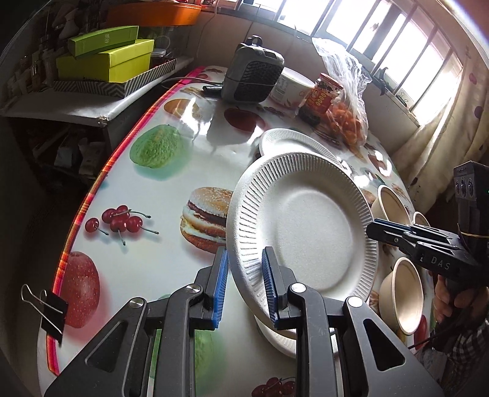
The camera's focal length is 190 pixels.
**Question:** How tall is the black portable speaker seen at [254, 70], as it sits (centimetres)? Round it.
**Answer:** 13 cm

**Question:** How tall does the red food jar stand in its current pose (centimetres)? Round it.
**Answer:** 12 cm

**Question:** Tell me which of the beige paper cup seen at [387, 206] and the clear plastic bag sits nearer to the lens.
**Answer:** the beige paper cup

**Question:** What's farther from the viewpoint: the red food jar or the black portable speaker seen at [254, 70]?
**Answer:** the red food jar

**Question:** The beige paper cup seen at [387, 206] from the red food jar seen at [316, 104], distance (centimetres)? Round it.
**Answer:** 28 cm

